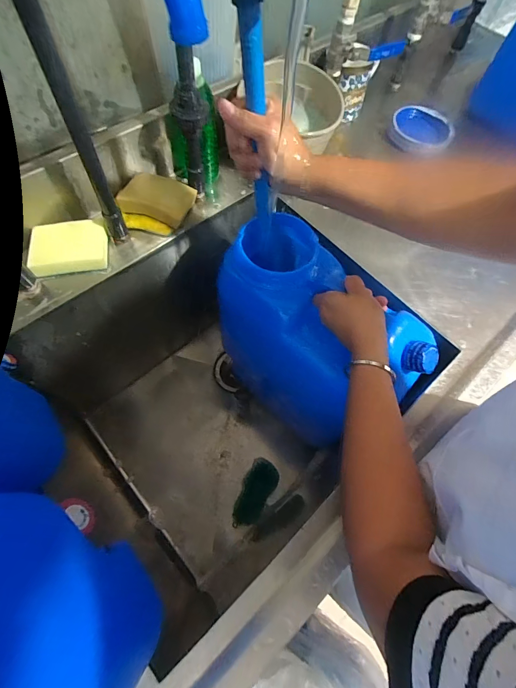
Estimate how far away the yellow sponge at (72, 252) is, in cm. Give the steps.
Endpoints: (27, 253), (108, 243)
True size ≈ 12.0 cm
Size in pixels = √((108 - 27)² + (253 - 243)²) = 82 px
Focal length ≈ 330 px
Distance = focal length × true size / size in pixels = 330 × 12.0 / 82 = 48.3 cm
